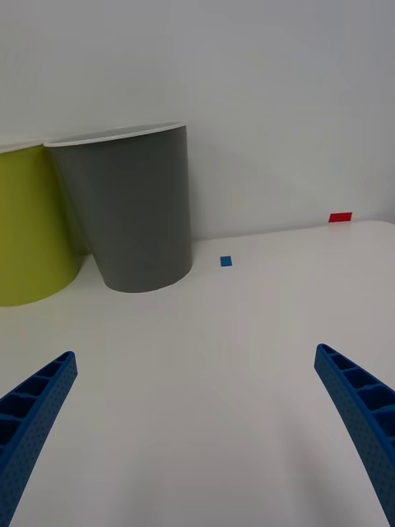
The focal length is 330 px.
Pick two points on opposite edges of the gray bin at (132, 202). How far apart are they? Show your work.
Physical size ≈ 16.6 cm
Edge pixels: (78, 219), (189, 200)
Apparent size = sqrt((189 - 78)^2 + (219 - 200)^2) = 113 px
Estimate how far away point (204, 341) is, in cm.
38.5
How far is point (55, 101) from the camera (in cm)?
54.1
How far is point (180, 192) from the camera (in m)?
0.466
